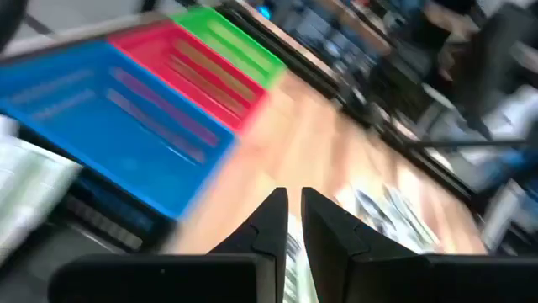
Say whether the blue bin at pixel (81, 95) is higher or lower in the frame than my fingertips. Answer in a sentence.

In the frame, the blue bin at pixel (81, 95) appears higher than the fingertips.

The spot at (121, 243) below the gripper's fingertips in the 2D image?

Yes.

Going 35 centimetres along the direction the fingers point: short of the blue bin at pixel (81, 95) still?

no

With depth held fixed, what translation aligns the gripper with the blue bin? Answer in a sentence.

The offset is 18.6 centimetres to the left and 2.1 centimetres up.

